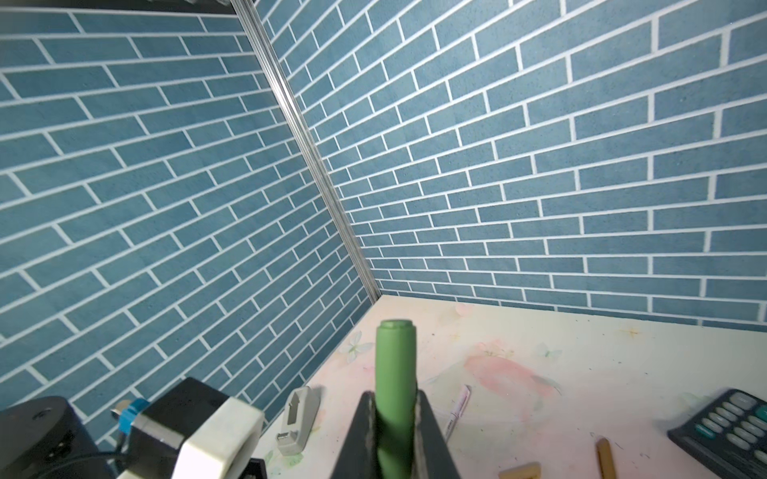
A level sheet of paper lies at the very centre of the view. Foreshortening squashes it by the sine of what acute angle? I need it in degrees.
19 degrees

